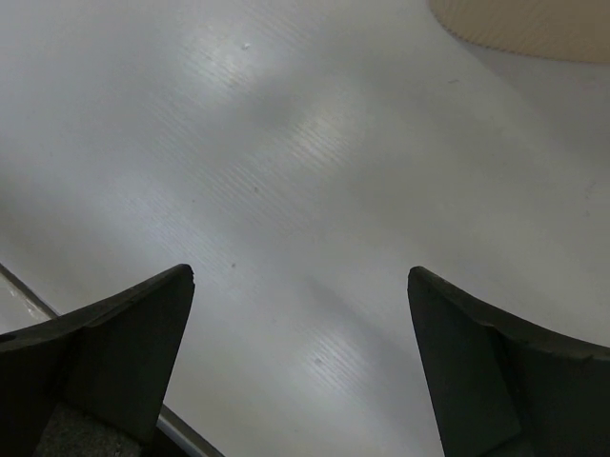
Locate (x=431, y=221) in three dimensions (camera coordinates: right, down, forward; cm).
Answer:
(8.4, -0.3, 26.7)

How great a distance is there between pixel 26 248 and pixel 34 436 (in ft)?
1.057

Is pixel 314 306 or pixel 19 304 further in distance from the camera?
pixel 19 304

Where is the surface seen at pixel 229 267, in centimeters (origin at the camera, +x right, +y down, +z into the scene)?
(-6.6, 3.2, 29.4)

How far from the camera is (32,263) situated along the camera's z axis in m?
0.322

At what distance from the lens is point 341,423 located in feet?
0.950

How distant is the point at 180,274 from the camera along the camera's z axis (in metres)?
0.136

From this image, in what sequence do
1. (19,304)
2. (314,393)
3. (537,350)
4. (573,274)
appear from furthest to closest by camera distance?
1. (19,304)
2. (314,393)
3. (573,274)
4. (537,350)

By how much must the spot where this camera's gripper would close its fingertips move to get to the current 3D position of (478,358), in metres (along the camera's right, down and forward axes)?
(0.044, 0.011, -0.064)

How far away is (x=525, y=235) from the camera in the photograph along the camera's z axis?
0.258 m

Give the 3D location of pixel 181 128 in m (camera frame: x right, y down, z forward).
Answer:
(-0.103, -0.076, 0.291)

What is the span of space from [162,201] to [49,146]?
11.3 centimetres

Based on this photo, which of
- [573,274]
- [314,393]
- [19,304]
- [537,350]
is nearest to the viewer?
[537,350]

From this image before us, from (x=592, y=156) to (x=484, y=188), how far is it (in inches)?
2.81

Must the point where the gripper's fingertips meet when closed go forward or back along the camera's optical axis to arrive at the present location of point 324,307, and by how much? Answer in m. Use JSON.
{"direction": "forward", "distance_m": 0.135}

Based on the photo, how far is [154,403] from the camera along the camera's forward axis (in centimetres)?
11.5

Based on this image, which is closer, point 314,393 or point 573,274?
point 573,274

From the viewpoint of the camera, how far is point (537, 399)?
0.063 m

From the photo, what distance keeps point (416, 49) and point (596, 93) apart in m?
0.121

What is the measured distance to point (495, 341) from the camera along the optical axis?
0.078 meters

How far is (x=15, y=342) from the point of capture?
72 millimetres

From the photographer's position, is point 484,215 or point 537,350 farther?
point 484,215

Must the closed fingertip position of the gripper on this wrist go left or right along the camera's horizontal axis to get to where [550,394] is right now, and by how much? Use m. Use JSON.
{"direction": "right", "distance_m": 0.044}

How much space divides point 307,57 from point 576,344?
9.94 inches

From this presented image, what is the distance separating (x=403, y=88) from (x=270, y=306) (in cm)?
18.9

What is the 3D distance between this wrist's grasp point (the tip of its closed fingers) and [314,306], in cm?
14.3

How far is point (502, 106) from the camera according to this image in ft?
0.831
